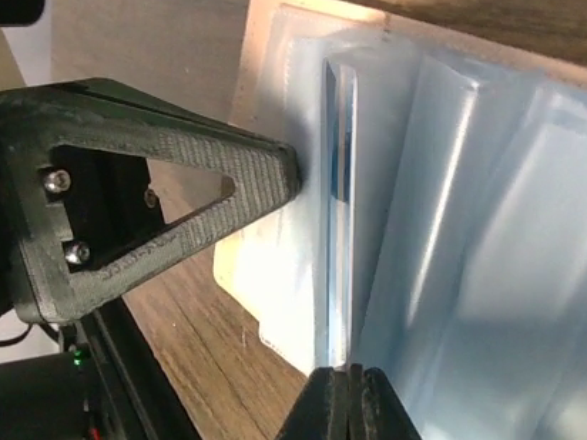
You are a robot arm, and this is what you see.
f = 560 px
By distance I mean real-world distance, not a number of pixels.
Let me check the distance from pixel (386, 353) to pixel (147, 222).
9.9 cm

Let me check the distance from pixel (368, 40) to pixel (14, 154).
9.7 cm

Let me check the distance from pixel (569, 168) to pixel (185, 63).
19.0 cm

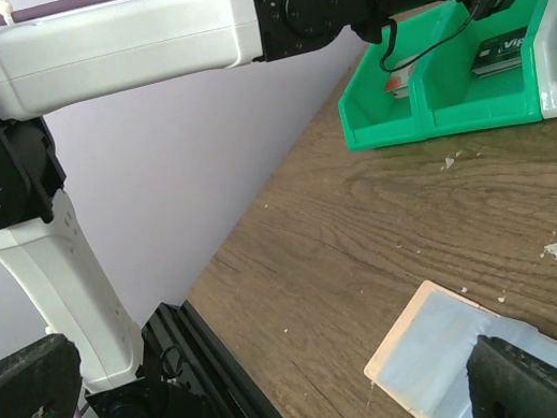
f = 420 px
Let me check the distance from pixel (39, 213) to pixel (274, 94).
58.1 cm

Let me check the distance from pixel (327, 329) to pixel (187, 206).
40.2 cm

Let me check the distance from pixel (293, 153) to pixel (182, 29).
48.8 cm

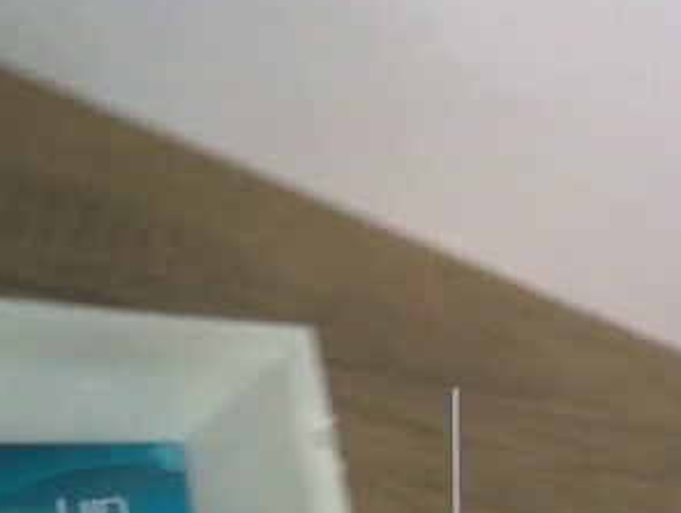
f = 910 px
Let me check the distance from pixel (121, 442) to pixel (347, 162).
16.5 cm

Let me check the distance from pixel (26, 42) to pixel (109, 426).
15.8 cm

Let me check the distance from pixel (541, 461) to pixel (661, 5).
20.8 cm

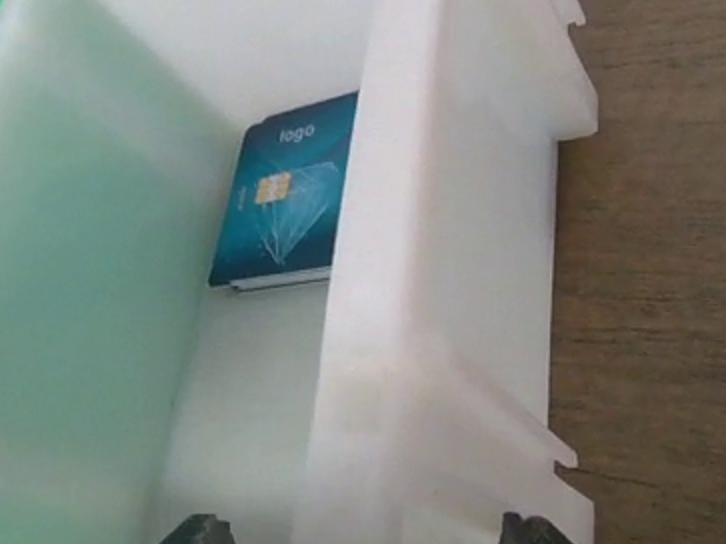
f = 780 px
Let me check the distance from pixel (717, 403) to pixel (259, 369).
10.5 cm

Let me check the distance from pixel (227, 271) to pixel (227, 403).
3.5 cm

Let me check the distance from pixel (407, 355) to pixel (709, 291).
9.0 cm

